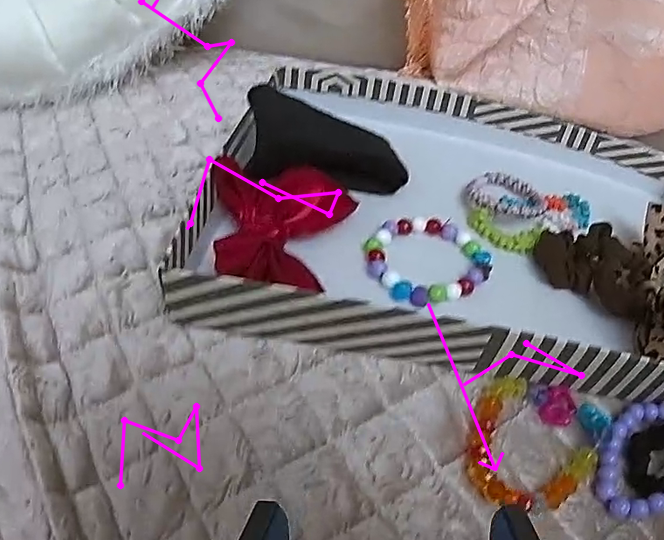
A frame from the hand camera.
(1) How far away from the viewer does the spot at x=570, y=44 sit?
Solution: approx. 449 mm
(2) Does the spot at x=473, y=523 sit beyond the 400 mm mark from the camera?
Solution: no
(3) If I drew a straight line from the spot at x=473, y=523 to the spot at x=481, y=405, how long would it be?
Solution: approx. 56 mm
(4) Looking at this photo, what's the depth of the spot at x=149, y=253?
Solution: approx. 290 mm
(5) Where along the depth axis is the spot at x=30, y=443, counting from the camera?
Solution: approx. 194 mm
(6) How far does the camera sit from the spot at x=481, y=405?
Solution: approx. 227 mm
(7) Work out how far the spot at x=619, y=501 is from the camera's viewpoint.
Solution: approx. 189 mm
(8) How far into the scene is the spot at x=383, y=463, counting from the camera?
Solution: approx. 205 mm
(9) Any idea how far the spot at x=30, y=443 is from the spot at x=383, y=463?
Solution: approx. 151 mm
